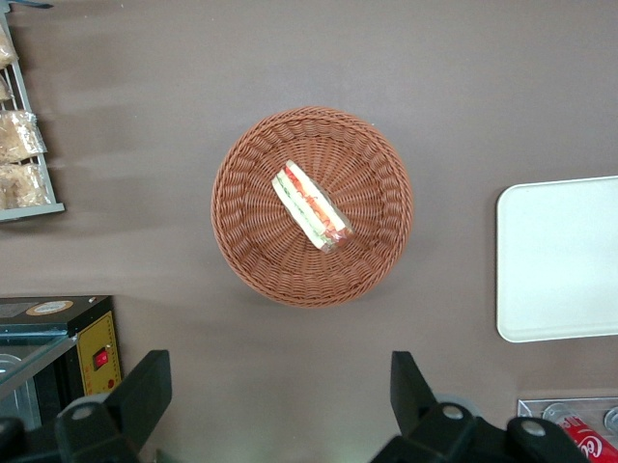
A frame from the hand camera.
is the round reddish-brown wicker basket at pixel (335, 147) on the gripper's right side Yes.
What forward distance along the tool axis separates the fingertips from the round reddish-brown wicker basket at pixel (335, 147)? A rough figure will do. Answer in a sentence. The approach depth from the fingertips to the round reddish-brown wicker basket at pixel (335, 147) is about 43 centimetres.
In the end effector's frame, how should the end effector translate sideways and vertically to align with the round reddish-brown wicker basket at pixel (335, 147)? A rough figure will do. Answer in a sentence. The sideways and vertical offset from the gripper's axis to the round reddish-brown wicker basket at pixel (335, 147) is 5 centimetres right and 12 centimetres up.
